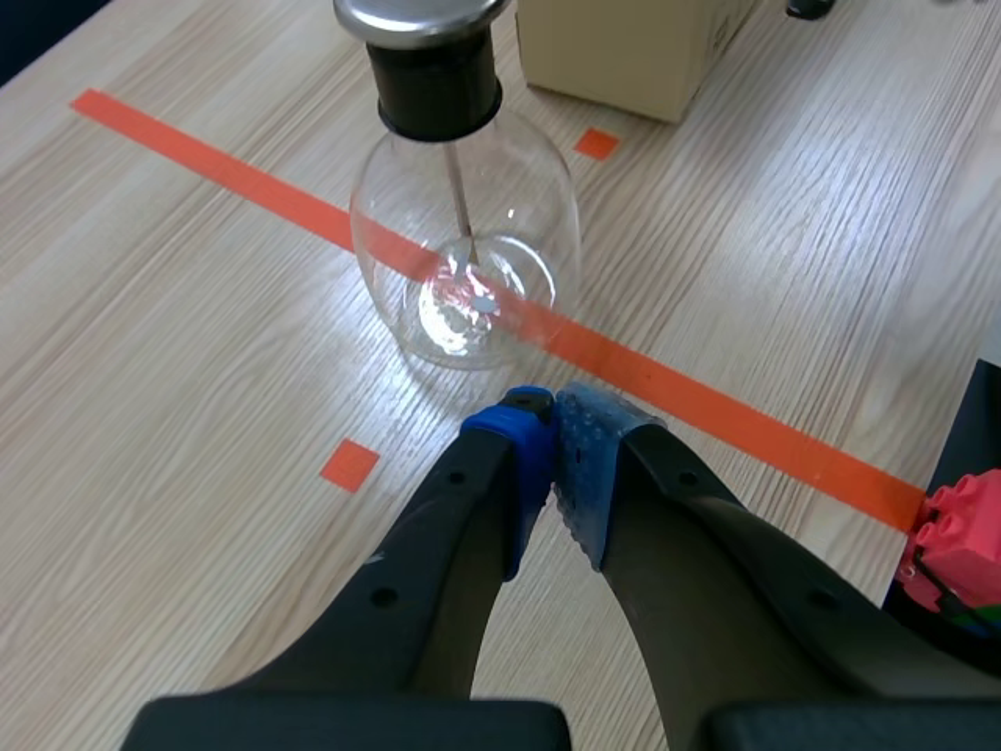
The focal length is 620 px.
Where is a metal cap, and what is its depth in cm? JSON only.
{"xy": [394, 24], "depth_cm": 15.6}
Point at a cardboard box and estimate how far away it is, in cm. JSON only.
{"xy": [637, 55], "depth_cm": 30.8}
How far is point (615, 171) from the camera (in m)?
0.329
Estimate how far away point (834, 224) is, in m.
0.300
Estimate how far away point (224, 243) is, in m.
0.337
